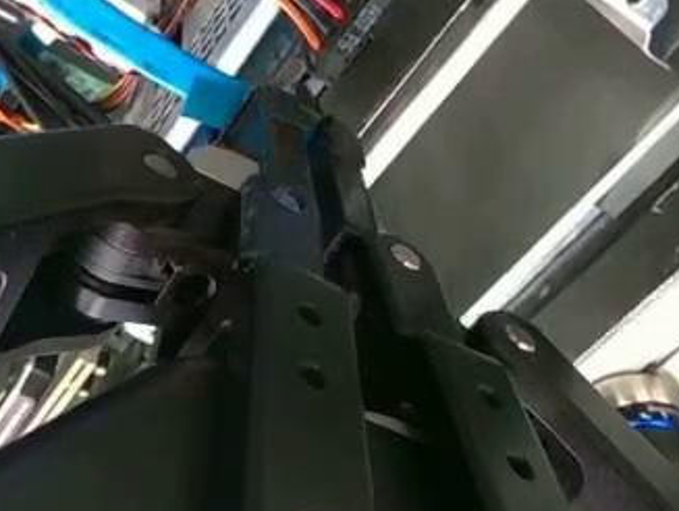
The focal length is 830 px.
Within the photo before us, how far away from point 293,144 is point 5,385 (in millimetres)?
226

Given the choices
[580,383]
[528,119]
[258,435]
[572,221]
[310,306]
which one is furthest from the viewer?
[528,119]

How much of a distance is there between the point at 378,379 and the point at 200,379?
3.3cm

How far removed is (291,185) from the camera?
12.3 centimetres

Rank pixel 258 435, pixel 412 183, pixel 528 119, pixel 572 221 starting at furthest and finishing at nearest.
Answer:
pixel 412 183 > pixel 528 119 > pixel 572 221 > pixel 258 435

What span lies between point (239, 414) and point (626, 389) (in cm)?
42.9

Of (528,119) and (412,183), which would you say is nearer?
(528,119)

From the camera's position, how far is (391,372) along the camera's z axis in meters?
0.108

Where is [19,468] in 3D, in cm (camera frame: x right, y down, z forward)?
(-2.6, 1.7, 6.5)

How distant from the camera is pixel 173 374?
0.272ft

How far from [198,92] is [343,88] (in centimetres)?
3.6

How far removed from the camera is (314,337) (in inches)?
3.48

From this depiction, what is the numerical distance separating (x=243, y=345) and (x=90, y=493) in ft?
0.075

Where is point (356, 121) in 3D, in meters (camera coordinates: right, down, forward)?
(0.003, -0.029, 0.181)

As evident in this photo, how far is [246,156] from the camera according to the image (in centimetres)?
13.6

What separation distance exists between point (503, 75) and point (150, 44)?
0.487ft

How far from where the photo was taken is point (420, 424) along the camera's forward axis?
0.098 meters

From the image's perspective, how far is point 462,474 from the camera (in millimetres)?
86

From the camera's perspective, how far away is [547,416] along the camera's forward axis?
0.376ft

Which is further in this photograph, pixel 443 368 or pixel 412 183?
pixel 412 183

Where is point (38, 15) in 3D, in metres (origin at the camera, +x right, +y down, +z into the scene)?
(-0.096, -0.076, 0.249)

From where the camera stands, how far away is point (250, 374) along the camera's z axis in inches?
3.09

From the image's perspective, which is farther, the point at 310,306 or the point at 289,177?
the point at 289,177
